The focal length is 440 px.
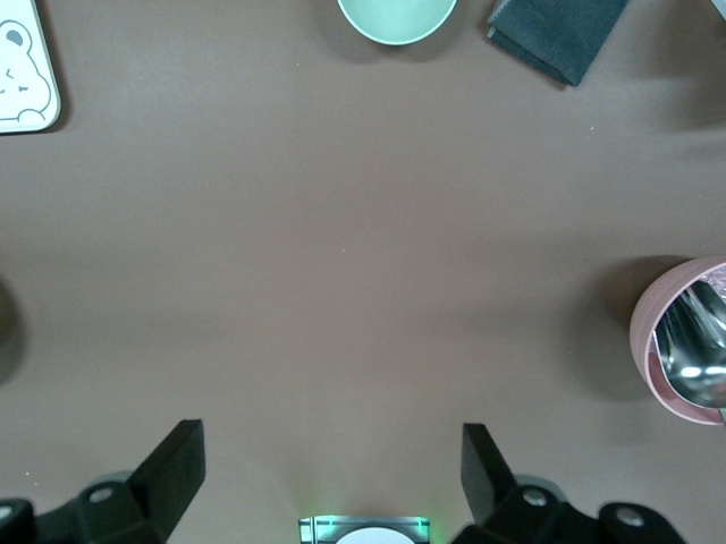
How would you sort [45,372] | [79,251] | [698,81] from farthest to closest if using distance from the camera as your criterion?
[45,372], [79,251], [698,81]

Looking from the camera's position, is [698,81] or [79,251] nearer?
[698,81]

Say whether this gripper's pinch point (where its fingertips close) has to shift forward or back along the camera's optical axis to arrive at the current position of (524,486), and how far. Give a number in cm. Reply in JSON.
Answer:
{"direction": "back", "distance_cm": 5.3}

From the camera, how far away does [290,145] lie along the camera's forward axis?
497mm

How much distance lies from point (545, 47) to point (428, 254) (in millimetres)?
252

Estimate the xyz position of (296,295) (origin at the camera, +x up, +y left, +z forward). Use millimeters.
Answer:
(-27, 87, 550)

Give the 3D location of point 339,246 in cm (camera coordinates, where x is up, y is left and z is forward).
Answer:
(3.3, 3.2, 53.1)

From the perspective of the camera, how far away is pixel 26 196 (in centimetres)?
51.8

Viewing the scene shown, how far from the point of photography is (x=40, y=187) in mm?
515

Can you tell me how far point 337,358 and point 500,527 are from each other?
1.609 feet

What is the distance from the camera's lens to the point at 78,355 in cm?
57.9

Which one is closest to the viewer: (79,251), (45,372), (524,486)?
(524,486)

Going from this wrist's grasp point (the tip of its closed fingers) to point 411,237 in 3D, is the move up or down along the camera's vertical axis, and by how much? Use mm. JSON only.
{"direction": "up", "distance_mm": 103}

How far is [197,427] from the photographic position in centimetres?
14.6

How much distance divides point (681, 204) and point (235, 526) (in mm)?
749

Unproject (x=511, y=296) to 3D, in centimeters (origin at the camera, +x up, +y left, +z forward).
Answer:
(-2.8, -18.1, 54.6)

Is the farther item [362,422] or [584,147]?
[362,422]

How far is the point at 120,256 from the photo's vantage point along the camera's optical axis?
1.766 ft

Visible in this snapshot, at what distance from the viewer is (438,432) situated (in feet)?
1.986

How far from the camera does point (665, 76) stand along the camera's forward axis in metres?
0.470

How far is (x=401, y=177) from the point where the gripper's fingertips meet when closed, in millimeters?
386

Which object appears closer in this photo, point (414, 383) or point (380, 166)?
point (380, 166)

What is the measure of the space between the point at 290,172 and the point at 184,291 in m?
0.204

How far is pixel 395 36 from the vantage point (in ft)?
1.474

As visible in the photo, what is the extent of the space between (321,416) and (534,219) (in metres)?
0.377

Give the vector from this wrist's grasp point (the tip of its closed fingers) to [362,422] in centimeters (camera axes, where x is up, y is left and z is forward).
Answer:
(-14.4, -0.6, 43.9)

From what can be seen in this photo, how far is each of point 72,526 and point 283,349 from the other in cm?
48.0
